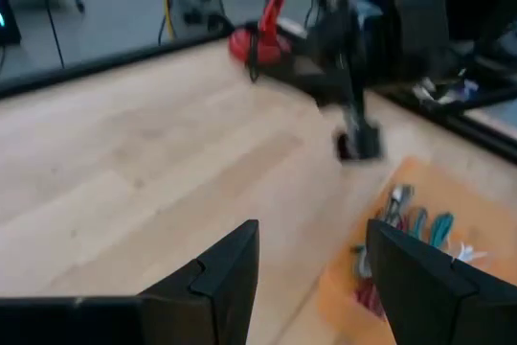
Measured along the approach axis, the fingertips are short of the orange tray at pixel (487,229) by 270 mm.
In the gripper's camera frame, the direction toward the orange tray is down.
The lateral shift required before the jaws line up with the orange tray is 266 mm right.
